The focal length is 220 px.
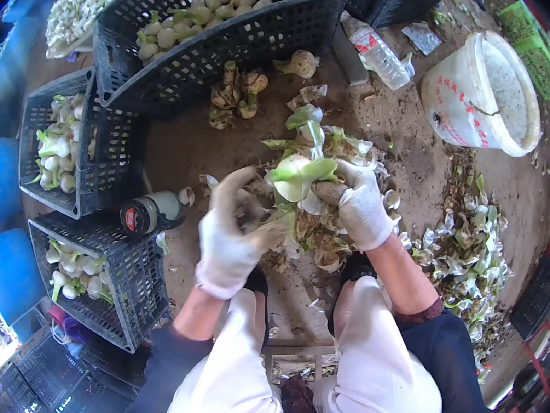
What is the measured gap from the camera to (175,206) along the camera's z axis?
18.67 inches

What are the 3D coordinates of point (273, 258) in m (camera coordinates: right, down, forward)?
(-0.003, 0.121, 0.505)

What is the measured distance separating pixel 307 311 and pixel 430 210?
17.09 inches

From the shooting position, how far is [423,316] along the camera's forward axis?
231 millimetres

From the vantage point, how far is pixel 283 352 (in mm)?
571

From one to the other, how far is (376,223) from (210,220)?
185mm

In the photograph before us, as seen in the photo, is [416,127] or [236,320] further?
[416,127]

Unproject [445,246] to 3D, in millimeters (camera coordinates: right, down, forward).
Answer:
(490, 111, 481)

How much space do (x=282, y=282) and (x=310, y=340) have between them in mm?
238

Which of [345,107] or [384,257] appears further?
[345,107]

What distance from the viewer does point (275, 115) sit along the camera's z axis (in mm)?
455

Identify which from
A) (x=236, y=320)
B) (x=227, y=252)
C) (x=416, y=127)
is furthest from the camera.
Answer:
(x=416, y=127)

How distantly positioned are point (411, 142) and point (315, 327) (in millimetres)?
567

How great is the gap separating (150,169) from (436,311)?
671mm

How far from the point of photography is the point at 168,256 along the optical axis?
55.4 centimetres

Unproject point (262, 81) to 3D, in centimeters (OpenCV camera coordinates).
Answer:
(-2.5, -25.4, 39.3)

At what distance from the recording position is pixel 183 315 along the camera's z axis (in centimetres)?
26.0

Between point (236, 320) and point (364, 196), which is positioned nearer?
point (364, 196)

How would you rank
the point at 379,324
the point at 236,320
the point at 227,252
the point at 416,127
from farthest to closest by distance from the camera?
the point at 416,127 → the point at 236,320 → the point at 379,324 → the point at 227,252

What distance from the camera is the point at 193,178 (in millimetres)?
500

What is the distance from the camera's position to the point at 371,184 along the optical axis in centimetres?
23.1

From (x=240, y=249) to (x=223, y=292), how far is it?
0.064 m

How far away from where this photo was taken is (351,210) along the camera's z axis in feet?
0.748
